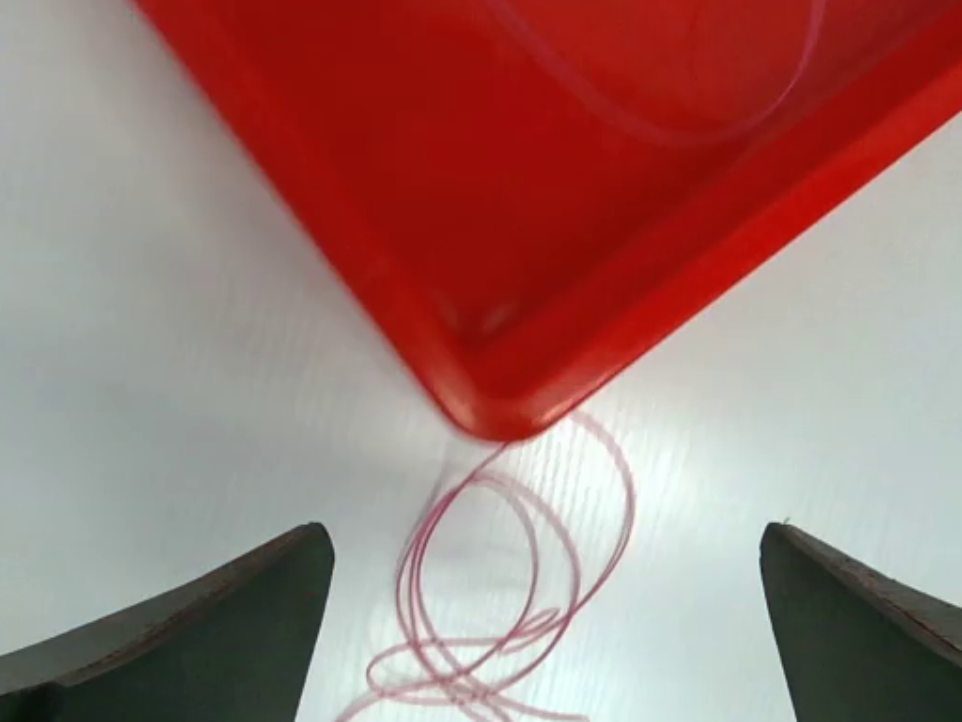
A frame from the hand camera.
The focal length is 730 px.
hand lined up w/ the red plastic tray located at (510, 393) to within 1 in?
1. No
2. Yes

2

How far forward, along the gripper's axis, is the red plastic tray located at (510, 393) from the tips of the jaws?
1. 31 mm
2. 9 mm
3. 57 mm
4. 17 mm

3

